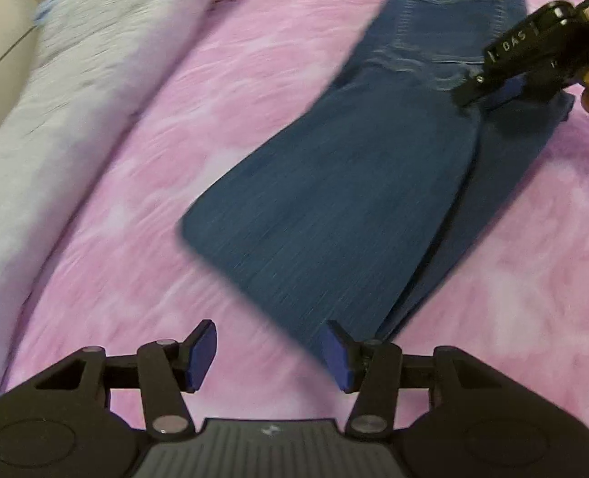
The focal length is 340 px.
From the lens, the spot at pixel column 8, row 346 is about 33cm away.
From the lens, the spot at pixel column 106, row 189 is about 46cm away.
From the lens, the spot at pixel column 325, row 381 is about 23cm away.
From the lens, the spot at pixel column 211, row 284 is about 32cm away.
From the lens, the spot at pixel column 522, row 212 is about 24cm away.
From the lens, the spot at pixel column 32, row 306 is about 38cm away.
